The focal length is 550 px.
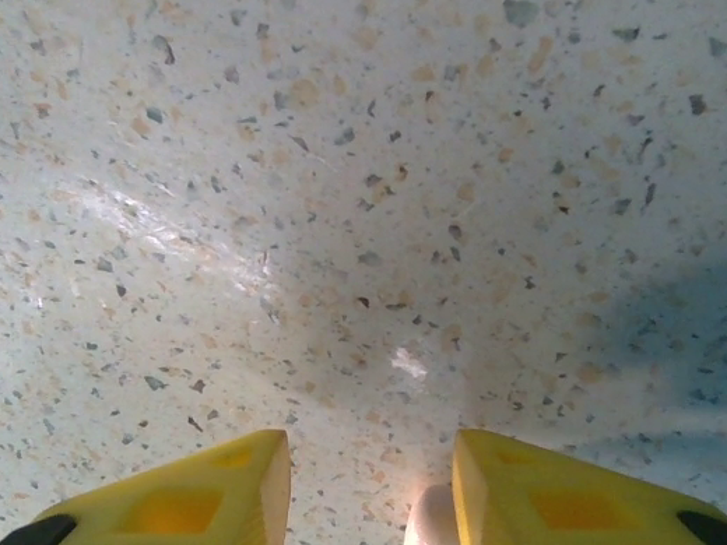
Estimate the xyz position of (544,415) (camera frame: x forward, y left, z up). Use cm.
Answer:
(9.8, -3.2, -2.5)

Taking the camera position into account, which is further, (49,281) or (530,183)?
(49,281)

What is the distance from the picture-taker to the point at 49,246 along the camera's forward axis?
10.3cm

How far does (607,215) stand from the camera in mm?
82

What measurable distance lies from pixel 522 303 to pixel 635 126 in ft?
0.104

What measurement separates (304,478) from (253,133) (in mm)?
71

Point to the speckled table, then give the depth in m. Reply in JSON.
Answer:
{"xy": [333, 193], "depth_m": 0.088}

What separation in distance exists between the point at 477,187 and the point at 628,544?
50mm

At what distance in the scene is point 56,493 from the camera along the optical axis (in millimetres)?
133

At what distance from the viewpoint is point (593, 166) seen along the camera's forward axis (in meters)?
0.079

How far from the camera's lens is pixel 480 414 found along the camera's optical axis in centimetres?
10.1

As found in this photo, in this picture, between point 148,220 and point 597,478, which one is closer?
point 597,478

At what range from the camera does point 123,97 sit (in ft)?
0.289

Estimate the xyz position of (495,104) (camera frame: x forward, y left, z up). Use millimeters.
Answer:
(78, -19, 24)

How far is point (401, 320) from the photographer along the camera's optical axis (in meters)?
0.096

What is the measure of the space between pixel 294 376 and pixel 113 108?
5.7cm

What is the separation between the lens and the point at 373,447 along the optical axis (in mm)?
108

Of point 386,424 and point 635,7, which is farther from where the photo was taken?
point 386,424
